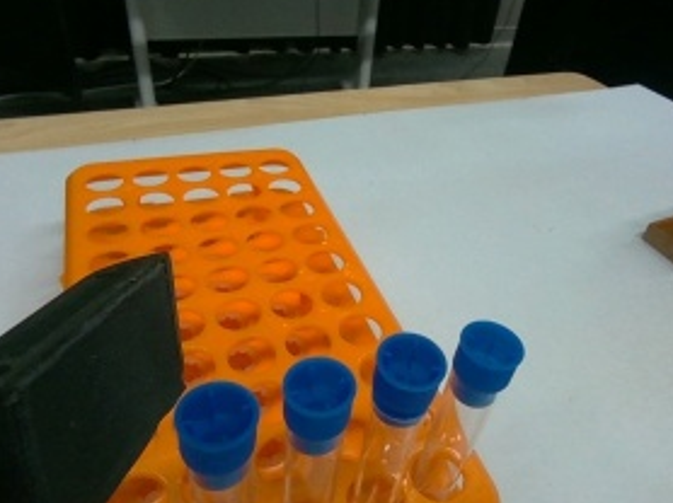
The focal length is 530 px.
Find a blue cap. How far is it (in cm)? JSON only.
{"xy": [318, 380], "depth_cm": 11.9}
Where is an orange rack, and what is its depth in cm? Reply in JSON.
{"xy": [282, 303], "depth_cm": 23.0}
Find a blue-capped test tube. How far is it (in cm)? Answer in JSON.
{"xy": [487, 354], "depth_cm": 13.2}
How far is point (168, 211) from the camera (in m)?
0.263
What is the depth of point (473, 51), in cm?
269.5
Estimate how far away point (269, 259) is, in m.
0.246
